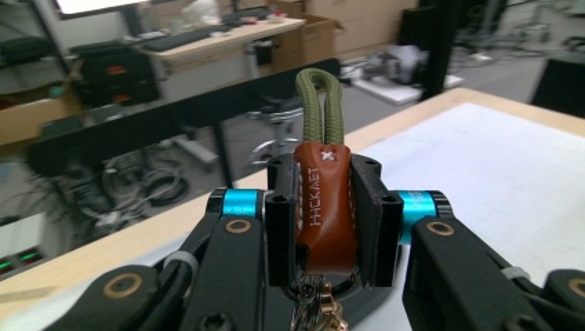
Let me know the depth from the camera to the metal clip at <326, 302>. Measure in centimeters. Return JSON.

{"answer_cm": 8.6}

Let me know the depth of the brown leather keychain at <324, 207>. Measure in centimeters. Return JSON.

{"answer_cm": 8.7}

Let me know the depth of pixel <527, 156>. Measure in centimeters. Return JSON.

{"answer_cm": 45.5}

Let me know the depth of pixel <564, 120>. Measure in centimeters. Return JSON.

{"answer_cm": 56.8}

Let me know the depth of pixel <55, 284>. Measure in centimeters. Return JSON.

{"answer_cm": 34.5}

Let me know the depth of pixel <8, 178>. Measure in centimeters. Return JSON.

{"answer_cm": 174.8}

